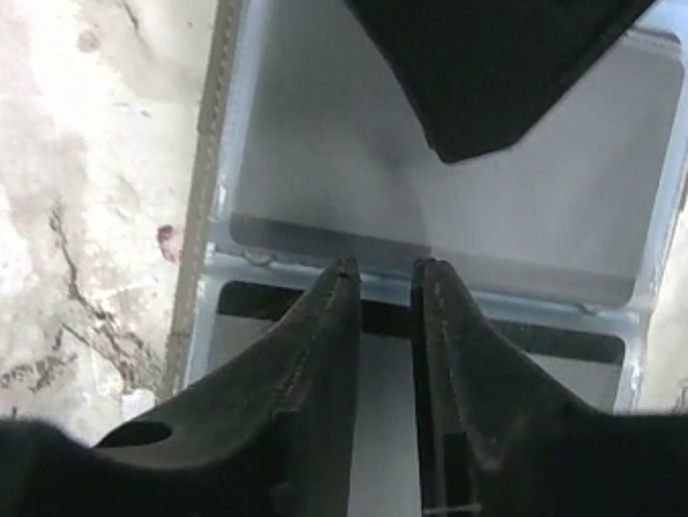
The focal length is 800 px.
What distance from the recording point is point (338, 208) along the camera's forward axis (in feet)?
0.529

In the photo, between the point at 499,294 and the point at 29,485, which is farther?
the point at 499,294

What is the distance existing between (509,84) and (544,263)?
67 mm

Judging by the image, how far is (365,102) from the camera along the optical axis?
6.16 inches

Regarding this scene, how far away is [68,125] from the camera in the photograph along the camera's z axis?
164 mm

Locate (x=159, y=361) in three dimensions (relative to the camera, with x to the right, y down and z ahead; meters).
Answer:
(-0.039, 0.021, 0.177)

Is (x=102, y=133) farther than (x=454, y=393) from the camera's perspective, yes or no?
Yes

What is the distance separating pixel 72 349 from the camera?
0.175m

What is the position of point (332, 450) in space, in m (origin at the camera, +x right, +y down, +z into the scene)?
(-0.001, 0.029, 0.125)

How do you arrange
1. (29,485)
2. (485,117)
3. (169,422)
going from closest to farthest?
(29,485) → (169,422) → (485,117)

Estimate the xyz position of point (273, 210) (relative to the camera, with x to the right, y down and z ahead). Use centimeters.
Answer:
(-1.4, -1.0, 16.2)

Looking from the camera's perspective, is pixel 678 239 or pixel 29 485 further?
pixel 678 239

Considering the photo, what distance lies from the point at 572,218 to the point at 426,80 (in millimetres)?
73

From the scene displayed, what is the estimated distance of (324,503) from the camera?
11.6 centimetres

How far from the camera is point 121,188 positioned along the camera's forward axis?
167mm

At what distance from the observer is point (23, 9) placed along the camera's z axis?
15.8 centimetres

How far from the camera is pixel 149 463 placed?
6.5cm

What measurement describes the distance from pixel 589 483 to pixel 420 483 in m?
0.128

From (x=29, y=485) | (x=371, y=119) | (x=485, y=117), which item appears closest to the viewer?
(x=29, y=485)

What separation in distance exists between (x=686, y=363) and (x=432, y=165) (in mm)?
80

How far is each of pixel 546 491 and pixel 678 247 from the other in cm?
15.6

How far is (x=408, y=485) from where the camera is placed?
6.62 inches

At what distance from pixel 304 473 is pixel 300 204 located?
0.242 feet
